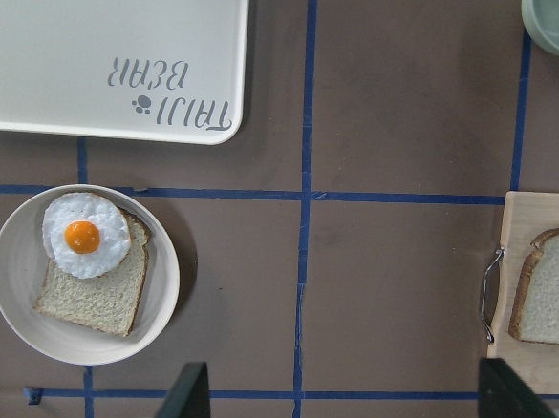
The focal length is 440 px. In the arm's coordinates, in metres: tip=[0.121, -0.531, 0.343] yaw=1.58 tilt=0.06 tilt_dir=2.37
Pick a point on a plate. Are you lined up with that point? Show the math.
Plate: pixel (69, 343)
Where the gripper would land: (306, 240)
Gap right in the picture: about -0.267 m
Gap up in the picture: about -0.106 m
Picture right, in the arm's axes = (cos(yaw), sin(yaw)) = (cos(1.58), sin(1.58)) = (-0.009, 1.000)
Picture up, in the arm's axes = (-sin(yaw), cos(yaw)) = (-1.000, -0.009)
Move = gap right * picture right + gap up * picture up = -0.267 * (-0.009, 1.000) + (-0.106) * (-1.000, -0.009) = (0.108, -0.266) m
Goal = tip + move = (0.121, -0.531) + (0.108, -0.266) = (0.229, -0.797) m
Length of the move = sqrt(0.108^2 + (-0.266)^2) = 0.287 m
Lined up (within 0.02 m)? 0.287 >= 0.02, so no
